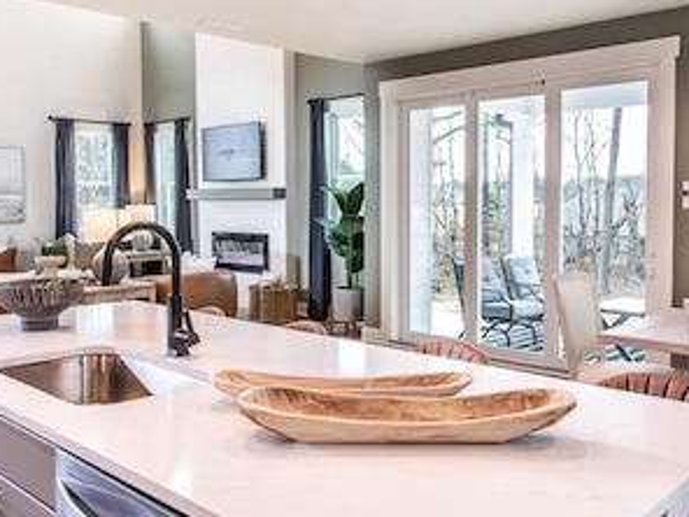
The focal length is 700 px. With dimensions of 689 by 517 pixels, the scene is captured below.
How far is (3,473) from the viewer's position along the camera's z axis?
173 centimetres

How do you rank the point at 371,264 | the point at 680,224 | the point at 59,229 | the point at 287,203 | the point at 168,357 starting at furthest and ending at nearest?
the point at 59,229 → the point at 287,203 → the point at 371,264 → the point at 680,224 → the point at 168,357

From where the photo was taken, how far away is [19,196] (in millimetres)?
9007

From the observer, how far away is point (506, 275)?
17.7ft

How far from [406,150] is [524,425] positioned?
16.1 feet

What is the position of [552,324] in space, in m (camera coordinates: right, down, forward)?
(1.55, 0.48, 5.09)

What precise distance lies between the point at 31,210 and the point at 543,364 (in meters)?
6.84

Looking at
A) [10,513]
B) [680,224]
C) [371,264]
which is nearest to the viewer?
[10,513]

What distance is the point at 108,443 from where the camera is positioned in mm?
1381

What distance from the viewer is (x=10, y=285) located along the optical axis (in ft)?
8.23

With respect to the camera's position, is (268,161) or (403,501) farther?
(268,161)

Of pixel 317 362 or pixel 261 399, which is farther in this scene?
pixel 317 362

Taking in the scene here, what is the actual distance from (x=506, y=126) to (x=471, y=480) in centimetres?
453

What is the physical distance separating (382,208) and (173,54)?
188 inches

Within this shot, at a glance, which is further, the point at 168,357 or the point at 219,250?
the point at 219,250

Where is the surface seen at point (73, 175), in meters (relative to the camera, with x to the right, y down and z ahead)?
(-3.46, -1.08, 9.31)

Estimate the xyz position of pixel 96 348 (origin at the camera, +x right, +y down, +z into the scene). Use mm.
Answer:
(-769, 277, 2287)

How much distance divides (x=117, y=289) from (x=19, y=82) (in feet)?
15.9

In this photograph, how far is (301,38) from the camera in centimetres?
531

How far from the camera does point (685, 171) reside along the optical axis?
4.29 m

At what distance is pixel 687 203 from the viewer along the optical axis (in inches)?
169

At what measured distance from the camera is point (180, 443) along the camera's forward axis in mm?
1369

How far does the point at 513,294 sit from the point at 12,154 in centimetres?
661
